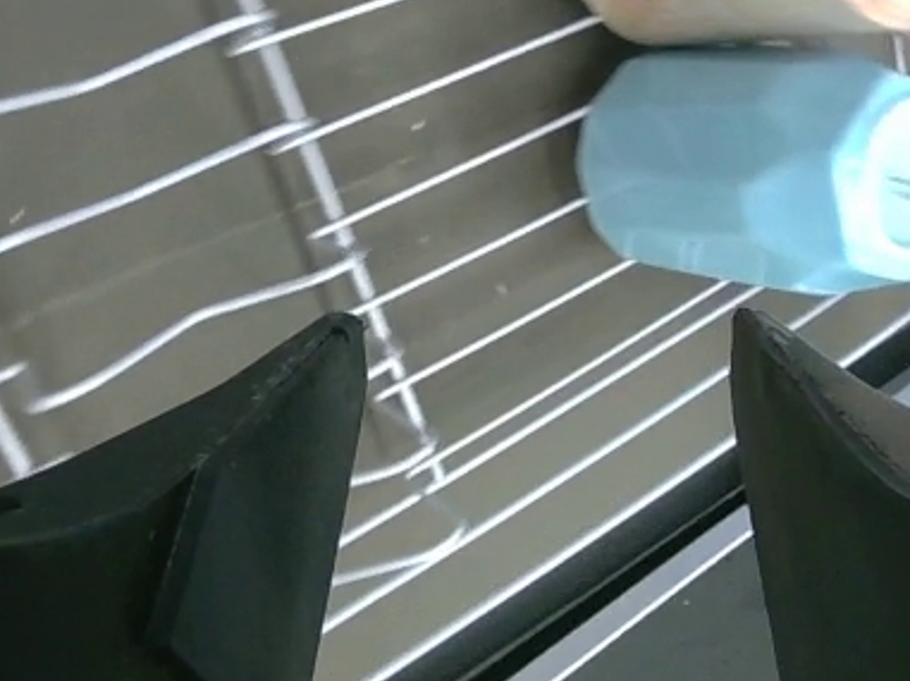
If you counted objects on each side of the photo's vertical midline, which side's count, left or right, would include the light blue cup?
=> right
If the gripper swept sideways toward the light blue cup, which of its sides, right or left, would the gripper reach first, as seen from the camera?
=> left
